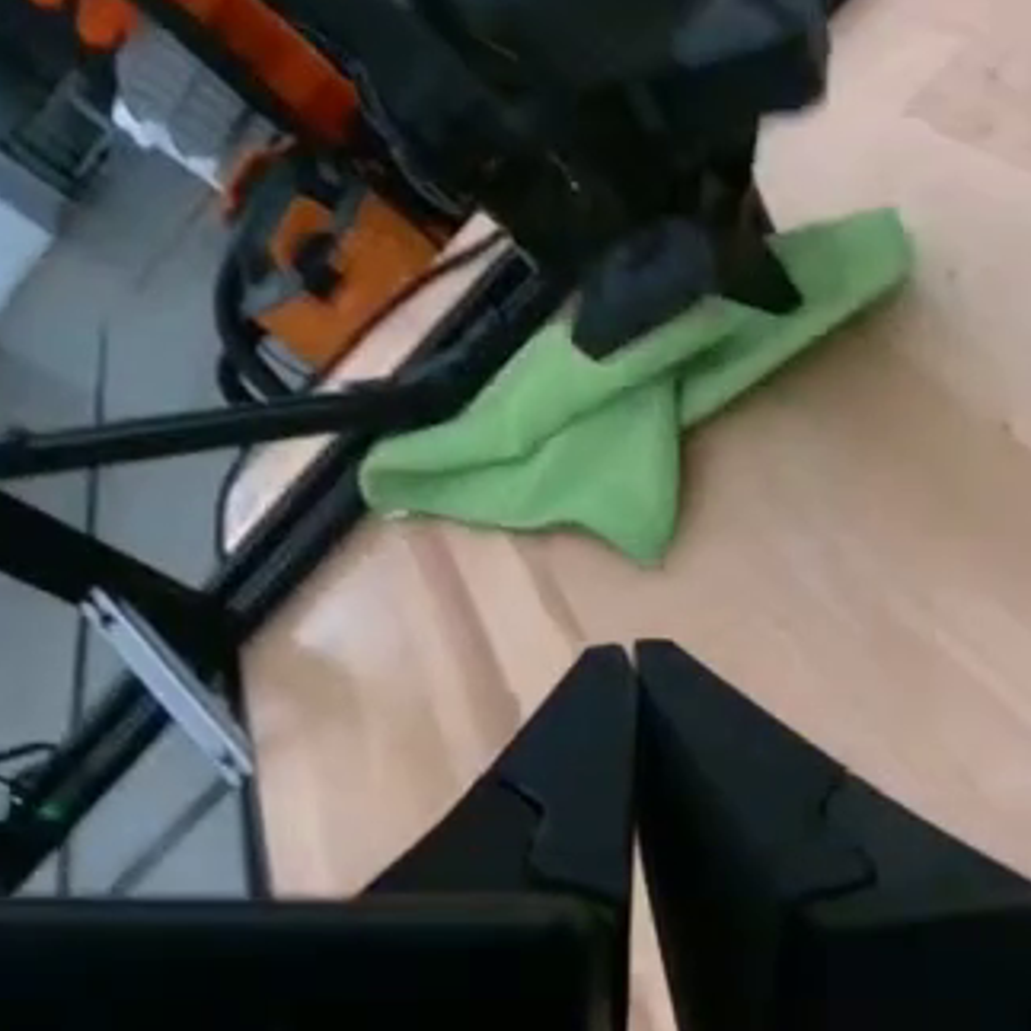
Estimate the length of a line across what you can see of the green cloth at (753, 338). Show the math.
True size ≈ 25.5 cm
Endpoints: (485, 525), (904, 233)
Size in pixels = √((904 - 485)² + (525 - 233)²) = 511 px
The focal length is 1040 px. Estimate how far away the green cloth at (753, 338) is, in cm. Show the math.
Distance = focal length · true size / size in pixels = 1040 · 25.5 / 511 = 51.9 cm
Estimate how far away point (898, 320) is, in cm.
44.7
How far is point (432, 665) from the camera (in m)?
0.56
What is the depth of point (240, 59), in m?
2.27
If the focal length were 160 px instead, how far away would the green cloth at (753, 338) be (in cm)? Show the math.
Distance = focal length · true size / size in pixels = 160 · 25.5 / 511 = 8.0 cm
